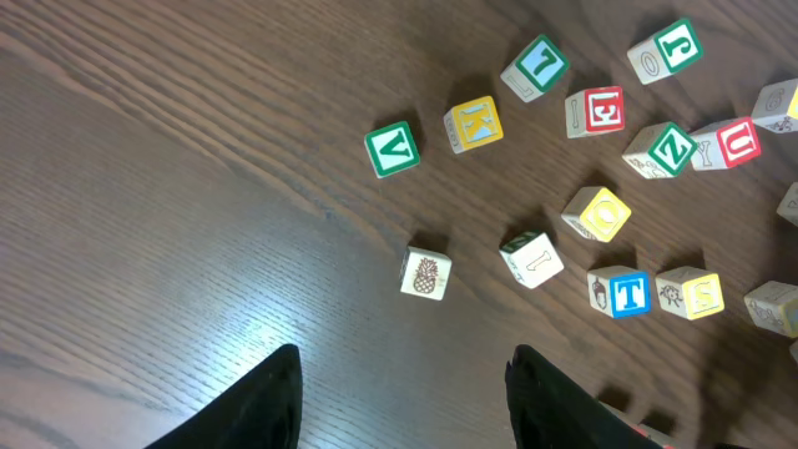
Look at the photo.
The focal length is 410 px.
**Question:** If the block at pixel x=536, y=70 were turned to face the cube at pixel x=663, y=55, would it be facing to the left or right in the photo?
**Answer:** Right

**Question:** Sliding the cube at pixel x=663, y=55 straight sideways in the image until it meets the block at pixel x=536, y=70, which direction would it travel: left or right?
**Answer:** Left

